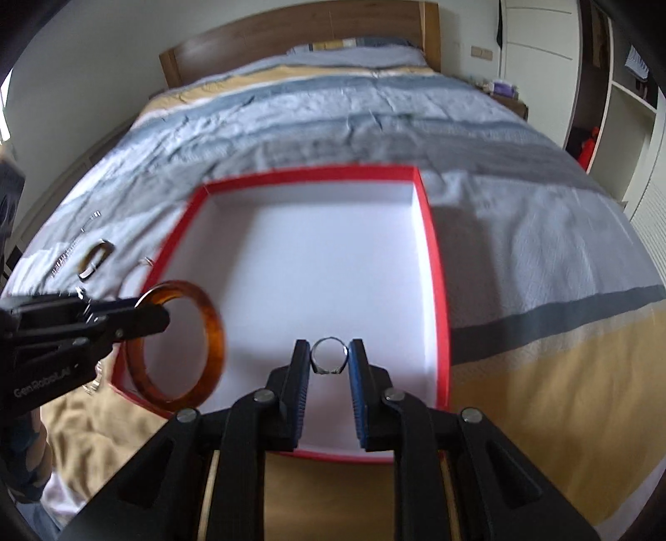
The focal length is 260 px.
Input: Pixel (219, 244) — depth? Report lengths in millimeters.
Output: The depth is 223mm.
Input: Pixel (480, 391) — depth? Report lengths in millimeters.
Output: The depth is 122mm.
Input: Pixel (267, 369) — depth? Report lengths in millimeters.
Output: The depth is 152mm.
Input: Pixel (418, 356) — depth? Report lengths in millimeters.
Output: The depth is 144mm.
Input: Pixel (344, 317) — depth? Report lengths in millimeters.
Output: The depth is 167mm.
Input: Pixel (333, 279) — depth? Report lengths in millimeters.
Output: The depth is 185mm.
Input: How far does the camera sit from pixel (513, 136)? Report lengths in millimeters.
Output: 337mm, roughly.
